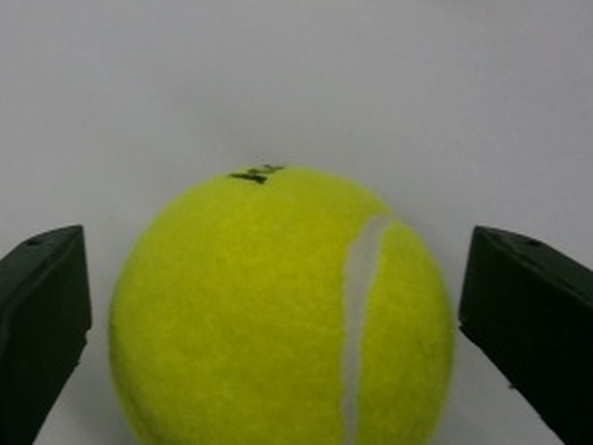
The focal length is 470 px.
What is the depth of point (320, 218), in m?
0.073
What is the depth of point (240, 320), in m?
0.068
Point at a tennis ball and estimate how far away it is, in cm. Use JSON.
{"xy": [279, 322], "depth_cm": 6.8}
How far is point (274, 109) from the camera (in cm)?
15.5
